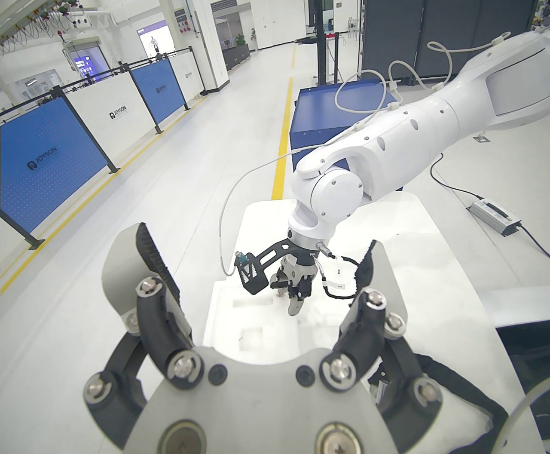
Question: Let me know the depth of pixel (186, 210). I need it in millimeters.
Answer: 1923 mm

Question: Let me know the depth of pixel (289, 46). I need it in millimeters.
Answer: 5937 mm

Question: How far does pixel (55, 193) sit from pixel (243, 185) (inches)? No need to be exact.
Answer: 86 in

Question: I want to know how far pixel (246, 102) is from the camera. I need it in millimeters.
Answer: 4120 mm

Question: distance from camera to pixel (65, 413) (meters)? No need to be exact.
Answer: 0.88 m

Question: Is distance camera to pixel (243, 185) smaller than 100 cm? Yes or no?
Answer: no

